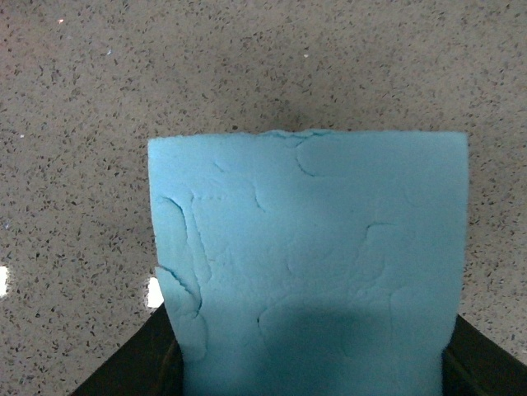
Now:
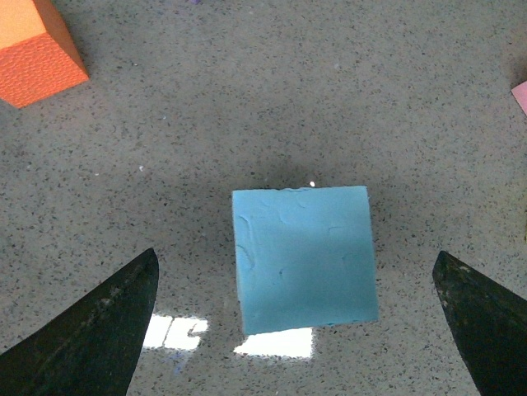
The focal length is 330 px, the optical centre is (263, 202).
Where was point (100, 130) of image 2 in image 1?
[22, 74]
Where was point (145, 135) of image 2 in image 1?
[84, 79]
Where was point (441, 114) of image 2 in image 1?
[515, 29]
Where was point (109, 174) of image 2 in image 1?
[38, 135]
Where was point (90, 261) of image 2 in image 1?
[22, 253]
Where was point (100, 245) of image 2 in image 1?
[33, 231]
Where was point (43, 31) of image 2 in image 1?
out of view
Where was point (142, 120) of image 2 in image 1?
[79, 58]
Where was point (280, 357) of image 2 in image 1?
hidden
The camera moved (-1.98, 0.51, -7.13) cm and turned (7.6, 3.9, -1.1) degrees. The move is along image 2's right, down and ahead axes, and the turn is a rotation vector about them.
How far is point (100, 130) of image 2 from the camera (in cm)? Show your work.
Same point in image 1: (22, 74)
Lens distortion: small
Corrected for the turn = (22, 74) rotated by (-7.6, -3.9, 1.1) degrees = (0, 112)
Disparity in x = 0 − 100 = -100 px
Pixels from centre = 0 − 263 = -263 px
Depth = (focal length × move right − pixels from centre × move ahead) ÷ disparity = (330 × (-1.98) − (-263) × (-7.13)) ÷ (-100) = (-653.4 − 1875.19) ÷ (-100) = -2528.59 ÷ (-100) = 25.3 cm
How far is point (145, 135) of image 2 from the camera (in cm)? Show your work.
Same point in image 1: (84, 79)
Lens distortion: small
Corrected for the turn = (84, 79) rotated by (-7.6, -3.9, 1.1) degrees = (64, 119)
Disparity in x = 64 − 145 = -81 px
Pixels from centre = 64 − 263 = -199 px
Depth = (focal length × move right − pixels from centre × move ahead) ÷ disparity = (330 × (-1.98) − (-199) × (-7.13)) ÷ (-81) = (-653.4 − 1418.87) ÷ (-81) = -2072.27 ÷ (-81) = 25.6 cm
